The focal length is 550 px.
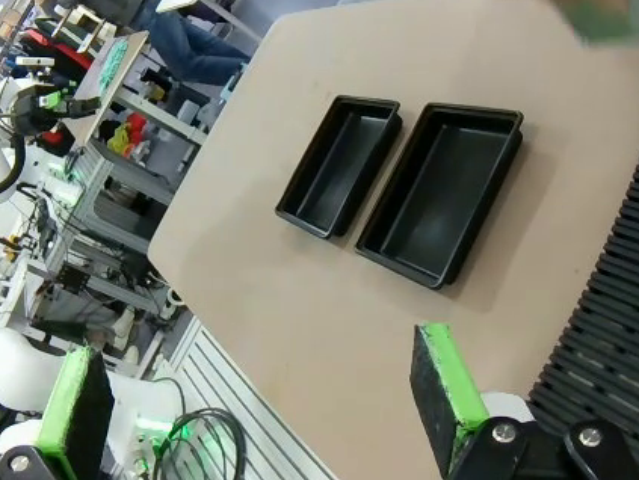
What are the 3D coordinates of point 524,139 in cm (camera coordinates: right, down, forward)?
(20.7, -9.8, 51.6)

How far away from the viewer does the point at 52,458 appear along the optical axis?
0.313ft

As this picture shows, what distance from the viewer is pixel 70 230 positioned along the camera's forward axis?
235.8cm

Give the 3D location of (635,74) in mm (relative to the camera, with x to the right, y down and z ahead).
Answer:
(299, -150, 439)

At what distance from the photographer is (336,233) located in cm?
65.6

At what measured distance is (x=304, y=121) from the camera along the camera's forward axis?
2.782 ft

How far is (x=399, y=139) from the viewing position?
2.156 ft

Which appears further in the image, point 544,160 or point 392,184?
point 392,184

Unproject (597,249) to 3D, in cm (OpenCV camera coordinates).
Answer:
(23.1, 1.1, 41.6)

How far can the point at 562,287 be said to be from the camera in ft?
1.402

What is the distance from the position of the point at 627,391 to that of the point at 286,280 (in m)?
0.466

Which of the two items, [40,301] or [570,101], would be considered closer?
[570,101]

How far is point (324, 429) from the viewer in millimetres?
559

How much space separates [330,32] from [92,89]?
6.591 feet

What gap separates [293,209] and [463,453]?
660 mm

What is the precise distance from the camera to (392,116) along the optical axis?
64.3 centimetres

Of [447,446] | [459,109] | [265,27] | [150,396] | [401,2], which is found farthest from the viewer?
[265,27]

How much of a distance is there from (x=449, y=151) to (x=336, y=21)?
451 millimetres

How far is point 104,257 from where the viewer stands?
2.842m

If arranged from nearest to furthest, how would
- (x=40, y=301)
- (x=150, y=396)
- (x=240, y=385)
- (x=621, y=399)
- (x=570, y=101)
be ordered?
(x=621, y=399)
(x=570, y=101)
(x=240, y=385)
(x=150, y=396)
(x=40, y=301)

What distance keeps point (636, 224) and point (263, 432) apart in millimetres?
654

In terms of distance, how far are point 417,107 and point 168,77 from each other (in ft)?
9.318

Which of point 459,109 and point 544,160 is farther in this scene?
point 459,109
